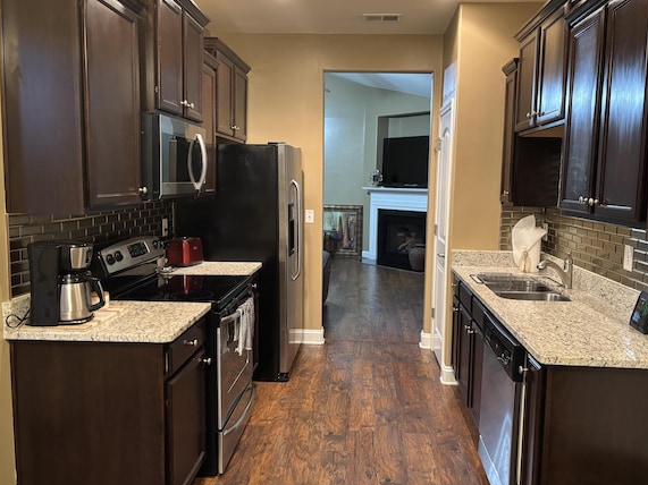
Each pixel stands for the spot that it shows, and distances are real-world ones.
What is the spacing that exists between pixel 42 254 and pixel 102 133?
1.72 ft

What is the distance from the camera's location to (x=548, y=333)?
2063 mm

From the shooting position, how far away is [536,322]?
2.23 m

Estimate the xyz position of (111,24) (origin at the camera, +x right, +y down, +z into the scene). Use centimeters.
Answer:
(-87, -89, 216)

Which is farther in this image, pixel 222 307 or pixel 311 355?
pixel 311 355

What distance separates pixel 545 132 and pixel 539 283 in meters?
0.91

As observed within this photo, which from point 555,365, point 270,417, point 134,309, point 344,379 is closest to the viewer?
point 555,365

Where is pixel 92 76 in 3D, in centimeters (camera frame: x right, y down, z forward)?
(-89, -64, 202)

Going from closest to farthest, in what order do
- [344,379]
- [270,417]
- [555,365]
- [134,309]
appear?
[555,365] < [134,309] < [270,417] < [344,379]

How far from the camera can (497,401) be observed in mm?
2354

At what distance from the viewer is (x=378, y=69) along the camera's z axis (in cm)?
441

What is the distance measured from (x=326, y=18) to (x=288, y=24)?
1.14 feet

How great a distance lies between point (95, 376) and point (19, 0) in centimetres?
141

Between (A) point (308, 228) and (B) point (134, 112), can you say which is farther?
(A) point (308, 228)

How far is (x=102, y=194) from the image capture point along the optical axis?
212 centimetres

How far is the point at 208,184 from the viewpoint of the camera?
3.51m

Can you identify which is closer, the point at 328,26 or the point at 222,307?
the point at 222,307

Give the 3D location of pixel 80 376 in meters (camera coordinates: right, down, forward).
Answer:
(-0.93, 0.51, 2.04)

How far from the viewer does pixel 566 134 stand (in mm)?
2390

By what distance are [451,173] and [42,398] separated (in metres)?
2.80

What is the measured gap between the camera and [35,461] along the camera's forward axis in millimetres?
2069

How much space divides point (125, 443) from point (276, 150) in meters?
2.17

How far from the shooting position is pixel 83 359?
6.66 feet
